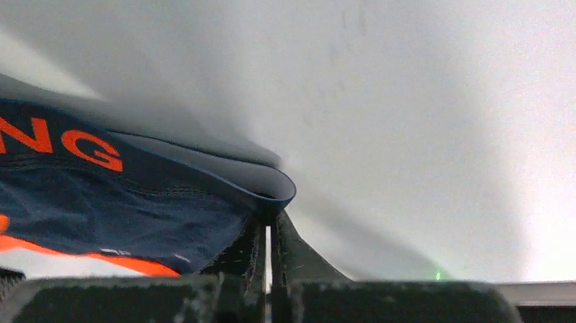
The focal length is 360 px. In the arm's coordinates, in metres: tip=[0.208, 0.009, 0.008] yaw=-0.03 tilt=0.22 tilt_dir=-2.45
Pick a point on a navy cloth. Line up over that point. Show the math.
Navy cloth: at (91, 195)
Spot straight below the gripper: (270, 210)
Offset right in the picture ≈ -0.069 m
Offset up in the picture ≈ 0.013 m
Picture right, in the arm's axes = (cos(yaw), sin(yaw)) = (cos(-0.03), sin(-0.03)) = (1.000, -0.030)
Picture up, in the arm's axes = (-sin(yaw), cos(yaw)) = (0.030, 1.000)
Move = offset right * picture right + offset up * picture up = -0.069 * (1.000, -0.030) + 0.013 * (0.030, 1.000) = (-0.069, 0.015) m
New position = tip + move = (0.208, 0.009) + (-0.069, 0.015) = (0.139, 0.024) m
Distance to move = sqrt((-0.069)^2 + 0.015^2) = 0.071 m
Lined up already (within 0.02 m)? 0.071 >= 0.02, so no
